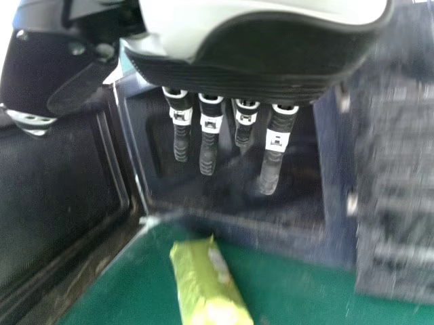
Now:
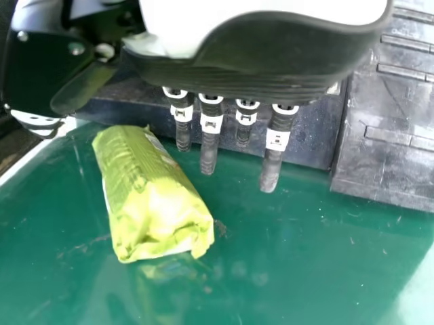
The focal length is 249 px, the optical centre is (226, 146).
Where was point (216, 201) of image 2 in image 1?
[263, 301]
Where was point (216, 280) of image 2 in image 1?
out of view
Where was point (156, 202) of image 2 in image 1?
[212, 316]
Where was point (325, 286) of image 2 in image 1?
out of view
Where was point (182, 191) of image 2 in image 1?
[230, 307]
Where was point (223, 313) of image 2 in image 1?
out of view
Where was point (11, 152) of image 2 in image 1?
[105, 255]
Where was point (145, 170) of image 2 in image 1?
[205, 290]
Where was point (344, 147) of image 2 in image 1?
[361, 262]
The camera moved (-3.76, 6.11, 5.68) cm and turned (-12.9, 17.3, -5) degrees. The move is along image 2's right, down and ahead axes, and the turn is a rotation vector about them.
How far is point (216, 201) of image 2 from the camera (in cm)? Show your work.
In image 1: (263, 301)
Lens distortion: too large to triangulate
Depth by eye ≈ 19.0 cm
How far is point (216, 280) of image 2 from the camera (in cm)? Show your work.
In image 1: out of view, so can't triangulate
Depth by eye ≈ 12.4 cm
